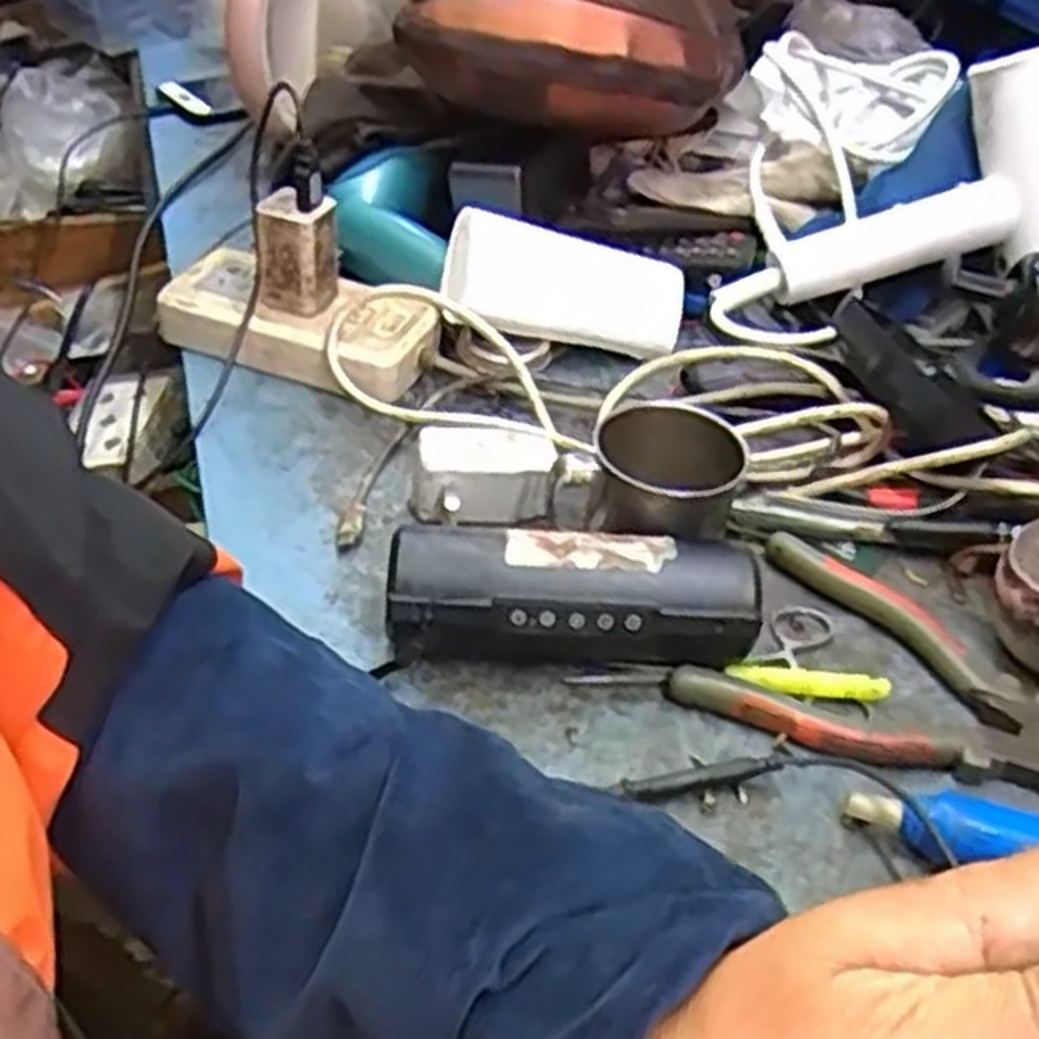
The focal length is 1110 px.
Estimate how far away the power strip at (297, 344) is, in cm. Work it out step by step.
Edge pixels: (164, 287), (426, 363)
Actual span ≈ 15.4 cm
Apparent span = √((426 - 164)² + (363 - 287)²) = 273 px
Distance from the camera = focal length · actual span / apparent span = 1110 · 15.4 / 273 = 62.6 cm
